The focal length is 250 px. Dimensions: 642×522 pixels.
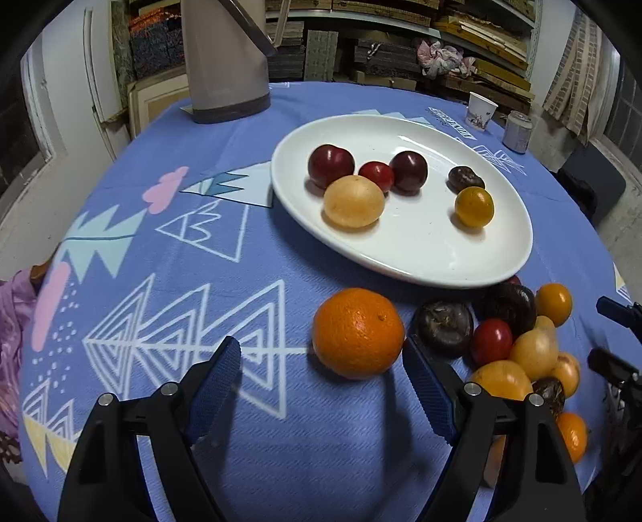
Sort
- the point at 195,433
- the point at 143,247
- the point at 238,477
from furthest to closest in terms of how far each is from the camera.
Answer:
the point at 143,247, the point at 238,477, the point at 195,433

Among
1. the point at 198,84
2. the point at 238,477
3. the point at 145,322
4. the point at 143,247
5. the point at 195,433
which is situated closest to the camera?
the point at 195,433

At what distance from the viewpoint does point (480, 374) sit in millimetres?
105

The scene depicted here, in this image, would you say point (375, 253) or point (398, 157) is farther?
point (398, 157)

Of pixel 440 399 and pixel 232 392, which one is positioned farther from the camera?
pixel 232 392

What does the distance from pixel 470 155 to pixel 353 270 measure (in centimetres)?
23.0

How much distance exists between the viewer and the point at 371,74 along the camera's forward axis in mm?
1001

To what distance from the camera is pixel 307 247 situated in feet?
0.598

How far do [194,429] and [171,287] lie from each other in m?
0.125

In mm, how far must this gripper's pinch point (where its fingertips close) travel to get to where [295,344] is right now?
19

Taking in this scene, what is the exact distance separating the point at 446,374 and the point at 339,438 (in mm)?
68

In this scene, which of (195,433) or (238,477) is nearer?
(195,433)

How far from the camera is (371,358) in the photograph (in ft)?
0.338

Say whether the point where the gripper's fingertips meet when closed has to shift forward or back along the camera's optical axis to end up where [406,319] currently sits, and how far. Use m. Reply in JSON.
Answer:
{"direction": "forward", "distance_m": 0.021}

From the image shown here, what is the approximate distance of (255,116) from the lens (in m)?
0.354

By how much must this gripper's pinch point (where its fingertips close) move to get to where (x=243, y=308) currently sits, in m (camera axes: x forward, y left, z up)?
(0.020, 0.050, 0.012)

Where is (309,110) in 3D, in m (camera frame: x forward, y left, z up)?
(0.363, 0.021, 0.284)

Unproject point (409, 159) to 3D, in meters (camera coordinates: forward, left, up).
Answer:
(0.195, -0.079, 0.103)

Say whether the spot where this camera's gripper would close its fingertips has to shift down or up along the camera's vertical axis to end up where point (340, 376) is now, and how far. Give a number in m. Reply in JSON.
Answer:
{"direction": "down", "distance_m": 0.023}

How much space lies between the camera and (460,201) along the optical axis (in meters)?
0.185

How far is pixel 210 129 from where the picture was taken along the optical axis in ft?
1.079

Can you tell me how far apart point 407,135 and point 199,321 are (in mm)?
311

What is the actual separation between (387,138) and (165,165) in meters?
0.293

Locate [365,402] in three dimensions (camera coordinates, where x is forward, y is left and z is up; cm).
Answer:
(12.1, -2.4, -7.0)

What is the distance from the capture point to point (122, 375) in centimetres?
11.3

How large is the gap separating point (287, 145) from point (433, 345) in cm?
20.8

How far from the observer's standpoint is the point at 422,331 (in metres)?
0.130
